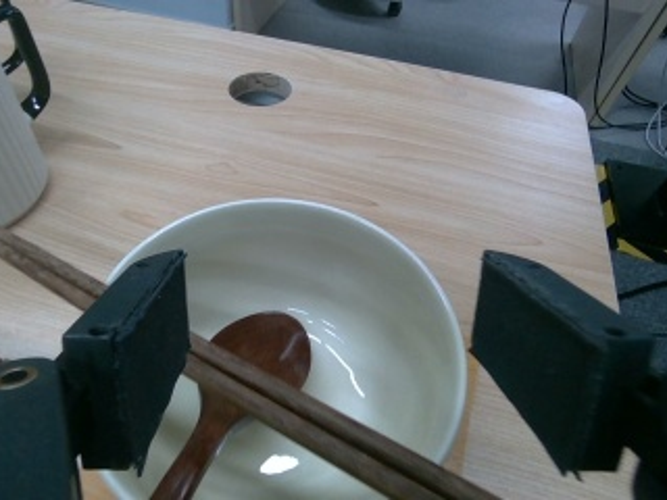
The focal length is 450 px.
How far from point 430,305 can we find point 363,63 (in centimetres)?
29.3

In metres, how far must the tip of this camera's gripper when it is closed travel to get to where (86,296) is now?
0.071

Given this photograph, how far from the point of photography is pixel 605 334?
69 millimetres

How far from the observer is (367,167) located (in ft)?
0.996

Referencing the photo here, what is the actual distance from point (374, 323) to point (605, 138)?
1477 millimetres

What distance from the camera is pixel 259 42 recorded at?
40.1 cm

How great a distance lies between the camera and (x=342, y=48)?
158.2 centimetres

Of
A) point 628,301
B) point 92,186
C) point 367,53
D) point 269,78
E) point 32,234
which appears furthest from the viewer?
point 367,53

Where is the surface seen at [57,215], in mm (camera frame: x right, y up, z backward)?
(-162, 20, -251)

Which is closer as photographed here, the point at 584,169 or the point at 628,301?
the point at 584,169

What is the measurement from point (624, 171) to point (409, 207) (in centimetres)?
123.4

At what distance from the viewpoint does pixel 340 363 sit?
19.6 centimetres

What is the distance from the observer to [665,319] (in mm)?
1006

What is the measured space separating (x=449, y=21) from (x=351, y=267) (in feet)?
6.091

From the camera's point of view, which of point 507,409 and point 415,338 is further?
point 507,409

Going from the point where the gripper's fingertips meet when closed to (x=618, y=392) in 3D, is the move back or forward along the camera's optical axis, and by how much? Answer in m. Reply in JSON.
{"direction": "back", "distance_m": 0.044}

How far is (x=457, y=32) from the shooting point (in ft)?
5.641

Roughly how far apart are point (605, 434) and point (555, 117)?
0.345 meters

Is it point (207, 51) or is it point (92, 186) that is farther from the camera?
point (207, 51)

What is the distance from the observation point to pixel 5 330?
20.3 centimetres

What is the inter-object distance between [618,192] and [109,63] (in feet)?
4.087

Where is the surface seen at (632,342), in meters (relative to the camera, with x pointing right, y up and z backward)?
(0.042, -0.013, -0.067)

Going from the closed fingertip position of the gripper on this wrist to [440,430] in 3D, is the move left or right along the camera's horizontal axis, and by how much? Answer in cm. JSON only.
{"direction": "right", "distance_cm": 3.2}

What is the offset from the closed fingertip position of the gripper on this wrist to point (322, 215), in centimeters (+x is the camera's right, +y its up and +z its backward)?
(-0.3, 2.0, -6.7)

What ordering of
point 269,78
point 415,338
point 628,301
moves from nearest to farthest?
point 415,338 → point 269,78 → point 628,301

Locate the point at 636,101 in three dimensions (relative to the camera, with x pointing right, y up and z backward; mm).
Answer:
(959, 475, -1522)

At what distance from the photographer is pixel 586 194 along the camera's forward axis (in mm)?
308
